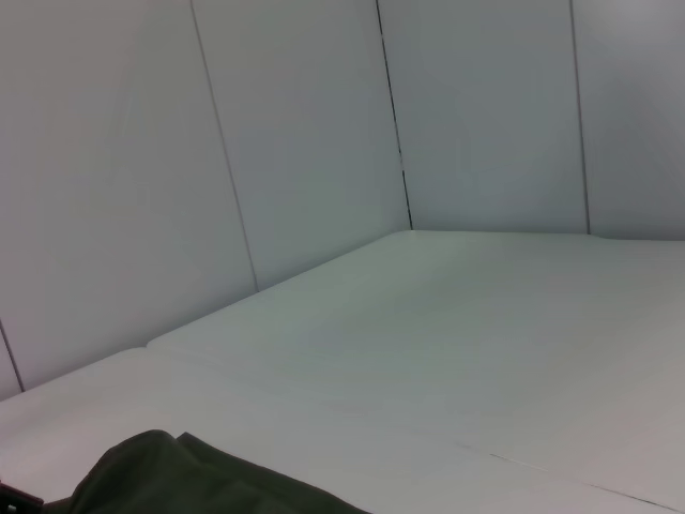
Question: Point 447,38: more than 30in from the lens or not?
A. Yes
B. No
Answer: A

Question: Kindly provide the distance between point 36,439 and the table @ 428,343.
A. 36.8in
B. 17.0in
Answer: B

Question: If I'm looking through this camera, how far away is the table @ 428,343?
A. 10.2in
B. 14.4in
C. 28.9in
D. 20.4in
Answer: C

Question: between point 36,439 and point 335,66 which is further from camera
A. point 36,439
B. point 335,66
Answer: B

